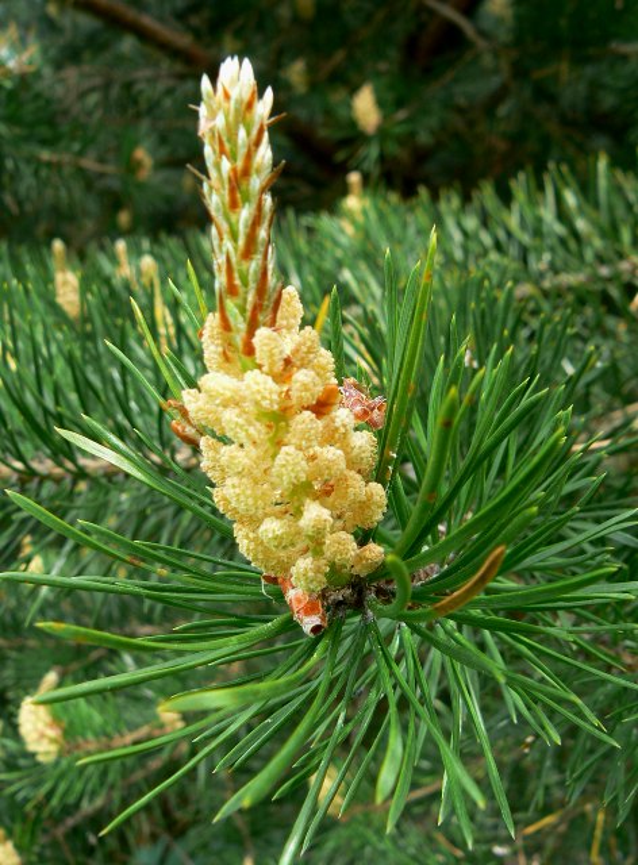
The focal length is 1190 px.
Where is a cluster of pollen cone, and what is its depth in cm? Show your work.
Location: (273, 379)
Endpoints: (225, 62), (314, 630)
Apparent span = √((314 − 225)² + (630 − 62)²) = 575 px
Real span ≈ 7.8 cm
Depth = focal length × real span / apparent span = 1190 × 7.8 / 575 = 16.1 cm
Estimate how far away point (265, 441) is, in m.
0.162
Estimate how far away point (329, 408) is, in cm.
16.3
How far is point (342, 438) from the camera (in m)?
0.165
